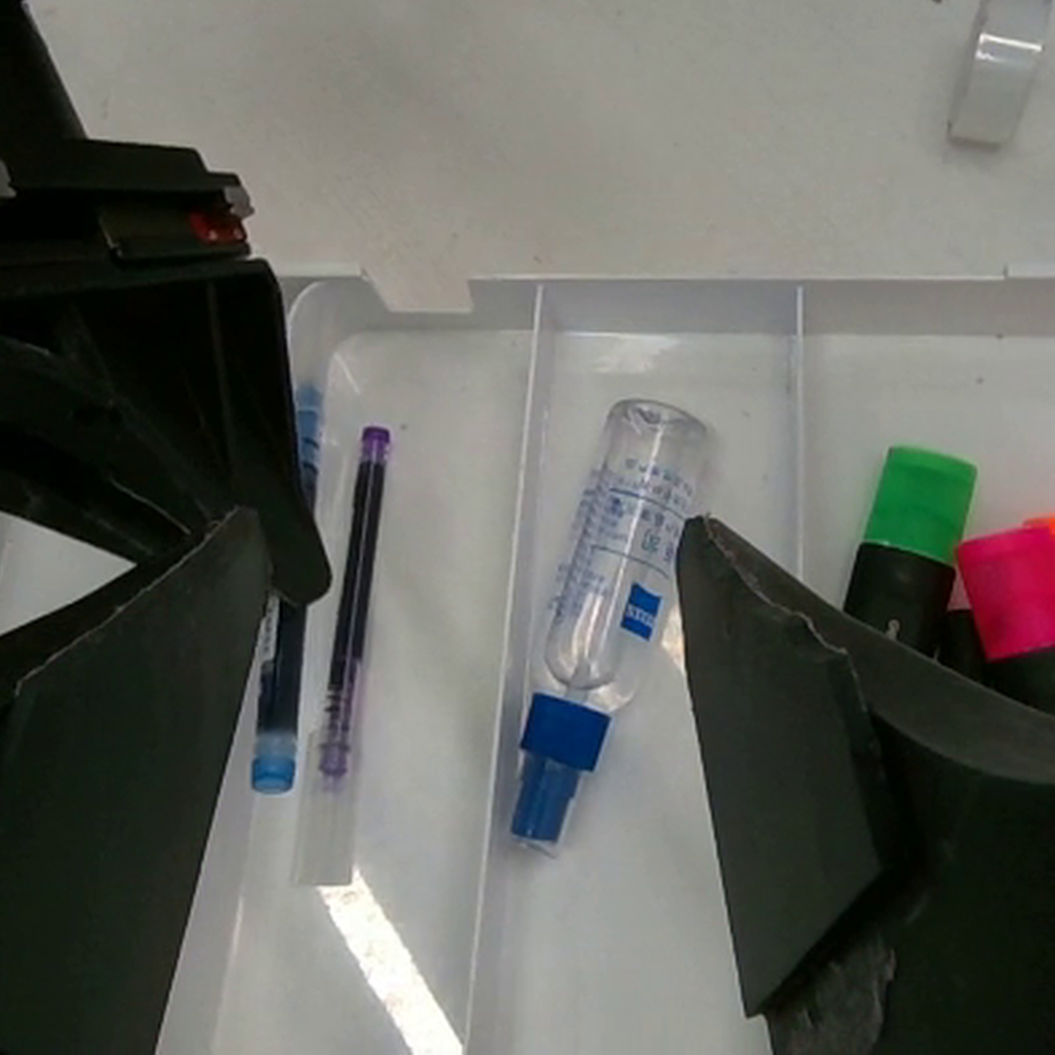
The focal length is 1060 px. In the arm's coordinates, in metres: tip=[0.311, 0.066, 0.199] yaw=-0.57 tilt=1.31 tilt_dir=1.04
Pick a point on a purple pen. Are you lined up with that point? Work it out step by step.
Purple pen: pixel (331, 801)
Going straight down, the gripper lands at: (570, 713)
Gap right in the picture ≈ -0.075 m
Gap up in the picture ≈ -0.021 m
Picture right, in the arm's axes = (cos(yaw), sin(yaw)) = (cos(-0.57), sin(-0.57)) = (0.842, -0.540)
Picture up, in the arm's axes = (-sin(yaw), cos(yaw)) = (0.540, 0.842)
Move = gap right · picture right + gap up · picture up = -0.075 · (0.842, -0.540) + (-0.021) · (0.540, 0.842) = (-0.074, 0.023) m
Goal = tip + move = (0.311, 0.066) + (-0.074, 0.023) = (0.237, 0.089) m
Length of the move = √((-0.074)² + 0.023²) = 0.077 m
Lined up (within 0.02 m)? 0.077 ≥ 0.02, so no
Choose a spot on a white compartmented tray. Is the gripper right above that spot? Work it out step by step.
White compartmented tray: pixel (479, 946)
Going straight down, the gripper lands at: (570, 713)
Gap right in the picture ≈ -0.027 m
Gap up in the picture ≈ -0.059 m
Picture right, in the arm's axes = (cos(yaw), sin(yaw)) = (cos(-0.57), sin(-0.57)) = (0.842, -0.540)
Picture up, in the arm's axes = (-sin(yaw), cos(yaw)) = (0.540, 0.842)
Move = gap right · picture right + gap up · picture up = -0.027 · (0.842, -0.540) + (-0.059) · (0.540, 0.842) = (-0.055, -0.035) m
Goal = tip + move = (0.311, 0.066) + (-0.055, -0.035) = (0.256, 0.031) m
Length of the move = √((-0.055)² + (-0.035)²) = 0.065 m
Lined up (within 0.02 m)? 0.065 ≥ 0.02, so no
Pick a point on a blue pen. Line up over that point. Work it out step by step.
Blue pen: pixel (277, 672)
Going straight down, the gripper lands at: (570, 713)
Gap right in the picture ≈ -0.087 m
Gap up in the picture ≈ 0.015 m
Picture right, in the arm's axes = (cos(yaw), sin(yaw)) = (cos(-0.57), sin(-0.57)) = (0.842, -0.540)
Picture up, in the arm's axes = (-sin(yaw), cos(yaw)) = (0.540, 0.842)
Move = gap right · picture right + gap up · picture up = -0.087 · (0.842, -0.540) + 0.015 · (0.540, 0.842) = (-0.065, 0.060) m
Goal = tip + move = (0.311, 0.066) + (-0.065, 0.060) = (0.246, 0.126) m
Length of the move = √((-0.065)² + 0.060²) = 0.088 m
Lined up before the move (within 0.02 m)? 0.088 ≥ 0.02, so no
